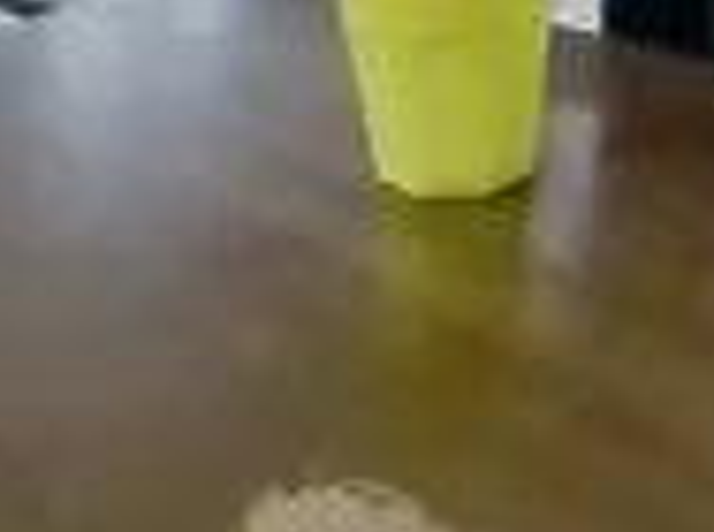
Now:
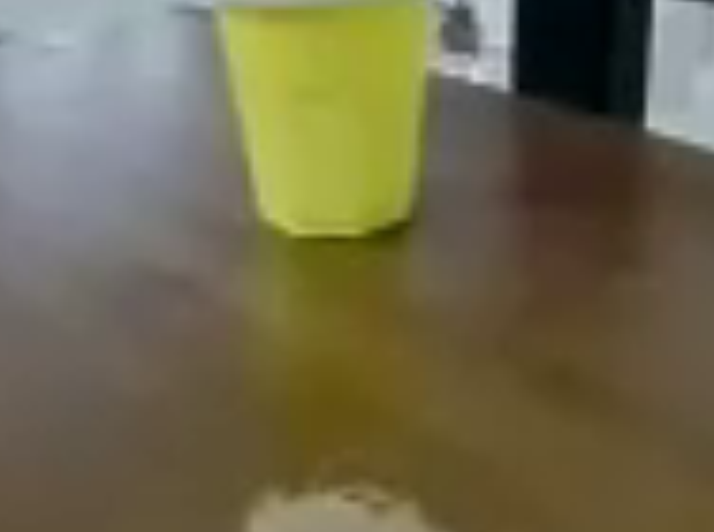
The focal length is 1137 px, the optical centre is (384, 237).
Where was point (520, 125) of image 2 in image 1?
[615, 72]
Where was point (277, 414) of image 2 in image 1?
[405, 379]
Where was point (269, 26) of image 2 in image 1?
out of view
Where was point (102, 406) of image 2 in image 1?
[223, 377]
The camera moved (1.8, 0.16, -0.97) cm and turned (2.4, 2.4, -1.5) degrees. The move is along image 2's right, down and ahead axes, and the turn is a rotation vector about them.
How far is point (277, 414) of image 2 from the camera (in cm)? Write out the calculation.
In image 1: (405, 379)
Lens distortion: small
Corrected for the turn = (405, 379) rotated by (-2.4, -2.4, 1.5) degrees = (353, 428)
Shift in x = 353 - 277 = 76 px
Pixels from centre = 353 - 384 = -31 px
Depth = (focal length * move right - pixels from centre * move ahead) / shift = (1137 * 1.8 - (-31) * (-0.97)) / 76 = (2046.6 - 30.07) / 76 = 2016.53 / 76 = 26.5 cm
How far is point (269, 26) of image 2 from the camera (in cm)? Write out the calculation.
In image 1: out of view, so can't triangulate
Estimated depth ≈ 31.5 cm
